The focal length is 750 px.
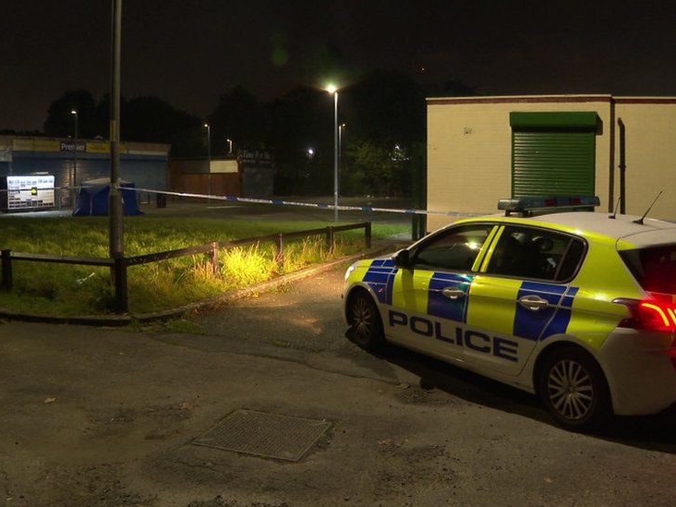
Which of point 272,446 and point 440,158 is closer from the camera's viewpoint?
point 272,446

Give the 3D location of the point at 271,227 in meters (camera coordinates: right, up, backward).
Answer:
(-2.28, 0.88, -25.60)

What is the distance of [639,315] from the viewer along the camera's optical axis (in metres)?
5.18

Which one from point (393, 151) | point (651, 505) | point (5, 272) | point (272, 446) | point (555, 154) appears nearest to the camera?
point (651, 505)

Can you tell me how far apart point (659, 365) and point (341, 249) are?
1120cm

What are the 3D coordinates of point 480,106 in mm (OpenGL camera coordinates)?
(3427, 3536, -18368)

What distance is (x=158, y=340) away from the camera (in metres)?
8.39

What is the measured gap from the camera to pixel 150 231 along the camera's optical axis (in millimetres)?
21876

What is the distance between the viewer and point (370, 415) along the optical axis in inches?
234

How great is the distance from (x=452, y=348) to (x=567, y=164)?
12609 mm

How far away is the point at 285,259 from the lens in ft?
44.1

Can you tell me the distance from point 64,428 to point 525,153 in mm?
14622

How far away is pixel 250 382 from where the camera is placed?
679cm

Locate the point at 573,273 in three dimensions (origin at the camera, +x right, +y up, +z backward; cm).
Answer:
(174, -15, -568)

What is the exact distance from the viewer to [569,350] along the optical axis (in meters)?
5.58

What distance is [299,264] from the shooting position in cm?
1376

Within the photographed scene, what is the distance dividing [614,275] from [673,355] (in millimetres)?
660

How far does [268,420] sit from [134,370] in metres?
1.97

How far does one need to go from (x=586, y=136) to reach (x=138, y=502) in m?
15.7

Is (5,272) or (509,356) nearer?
(509,356)

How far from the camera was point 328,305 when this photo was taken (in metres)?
10.5

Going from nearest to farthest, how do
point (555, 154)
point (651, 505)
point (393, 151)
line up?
point (651, 505) < point (555, 154) < point (393, 151)

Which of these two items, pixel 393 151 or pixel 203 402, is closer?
pixel 203 402
